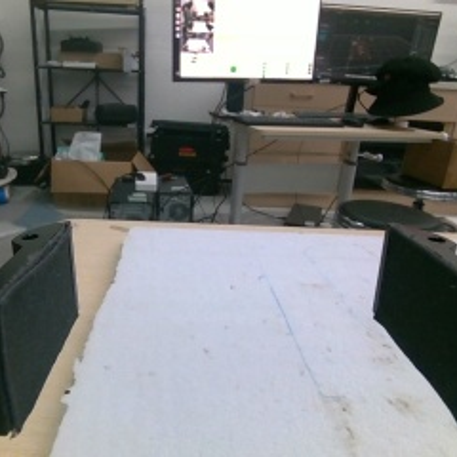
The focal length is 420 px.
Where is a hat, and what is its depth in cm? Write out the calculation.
Location: (406, 73)
Opposite edges: (402, 58), (406, 115)
Apparent size = √((406 − 402)² + (115 − 58)²) = 57 px
Real size ≈ 21.2 cm
Distance from the camera = focal length × real size / apparent size = 420 × 21.2 / 57 = 156.2 cm
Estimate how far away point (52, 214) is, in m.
2.45
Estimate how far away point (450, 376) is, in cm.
8.0
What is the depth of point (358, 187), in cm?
248.8
